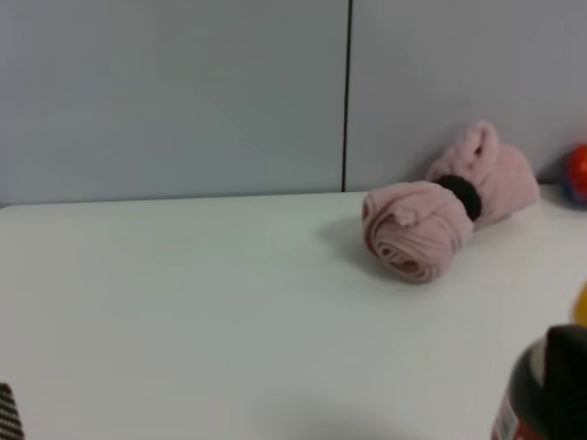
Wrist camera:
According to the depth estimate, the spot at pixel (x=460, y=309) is 62 cm from the camera.
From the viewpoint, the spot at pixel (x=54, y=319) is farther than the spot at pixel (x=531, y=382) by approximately 28 cm.
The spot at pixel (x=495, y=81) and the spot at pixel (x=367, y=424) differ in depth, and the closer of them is the spot at pixel (x=367, y=424).
